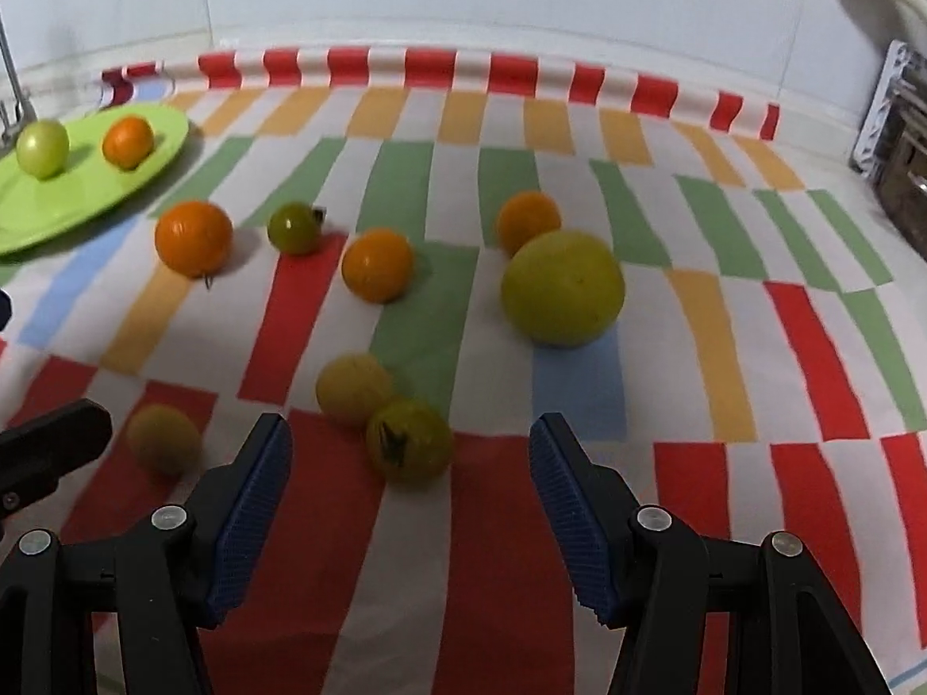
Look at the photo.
Input: If the gripper is at the image centre, which way, left or right, must it move in the image to reach the lime-green plate seen at (8,212)?
Output: Left
Input: If this photo were mirrored by mistake, on which side of the big yellow-green fruit seen at (563,283) would the orange seen at (374,265) appear, left or right?
Output: Right
Input: If the arm slides the matte yellow round fruit seen at (352,387) to the right in the image, does that move it away from or toward the big yellow-green fruit seen at (563,283)?
Output: Toward
Input: If arms enter from the left and right edges of the photo and the nearer arm always does the grasp, should the left arm take the lime-green plate seen at (8,212)?
Output: Yes
